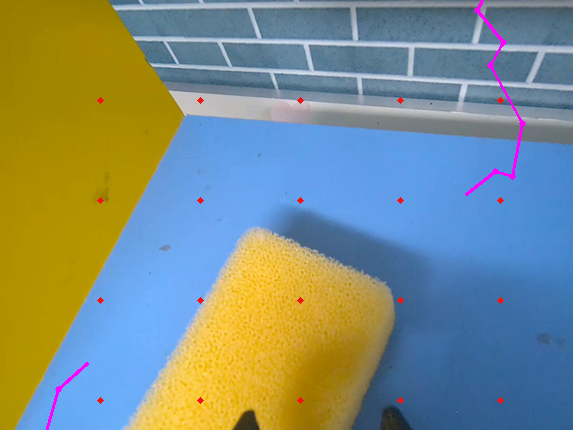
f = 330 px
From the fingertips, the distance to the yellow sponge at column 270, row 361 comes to 3cm.
